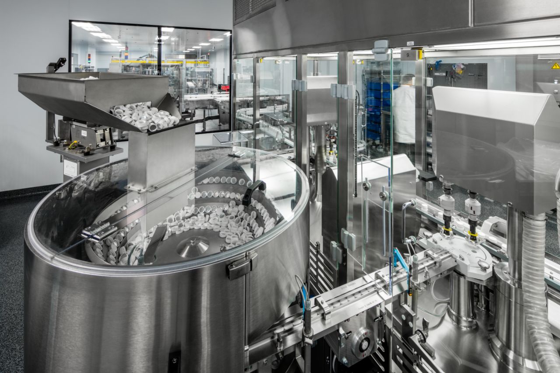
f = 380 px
Measured point to point, the steel column at [346, 159] and the curved glass guard at [171, 210] are 81 centimeters apart.
The picture puts the curved glass guard at a depth of 143 centimeters.
Of the steel column at [346, 159] and the metal guide rail at [345, 303], the one sitting further away is the steel column.
The Euclidean distance from the metal guide rail at [345, 303] to the surface at [521, 295] measures 54 centimeters.
Between the surface at [275, 291] and the surface at [400, 42], the distance is 96 centimeters.
From the viewpoint of this photo, the surface at [521, 295] is 119 centimeters away.
